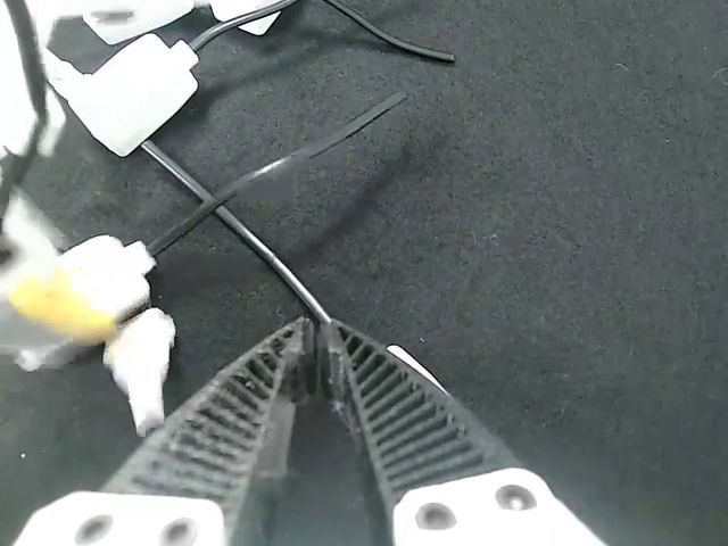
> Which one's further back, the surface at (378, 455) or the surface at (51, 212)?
surface at (51, 212)
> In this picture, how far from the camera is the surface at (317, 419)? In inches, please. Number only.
7.7
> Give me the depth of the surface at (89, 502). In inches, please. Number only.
2.9
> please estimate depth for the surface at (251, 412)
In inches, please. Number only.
3.9
